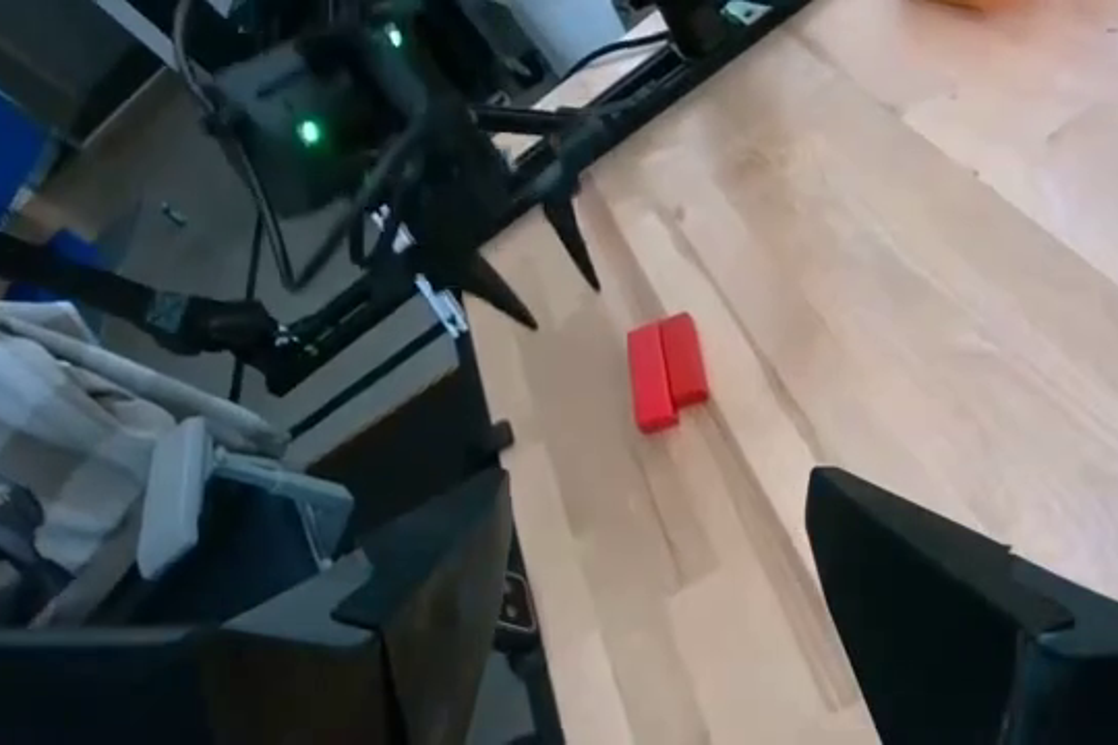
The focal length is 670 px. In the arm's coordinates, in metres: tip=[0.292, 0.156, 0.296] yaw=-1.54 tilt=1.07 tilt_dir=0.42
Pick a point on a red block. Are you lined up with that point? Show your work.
Red block: at (651, 396)
Where the gripper would land if it went straight down: (982, 702)
Gap right in the image ~ -0.159 m
Gap up in the image ~ 0.217 m
Image right, in the arm's axes = (cos(yaw), sin(yaw)) = (cos(-1.54), sin(-1.54)) = (0.031, -1.000)
Image up, in the arm's axes = (-sin(yaw), cos(yaw)) = (1.000, 0.031)
Move = gap right * image right + gap up * image up = -0.159 * (0.031, -1.000) + 0.217 * (1.000, 0.031) = (0.212, 0.166) m
New position = tip + move = (0.292, 0.156) + (0.212, 0.166) = (0.504, 0.322) m
Length of the move = sqrt(0.212**2 + 0.166**2) = 0.269 m
Lined up (within 0.02 m)? 0.269 >= 0.02, so no
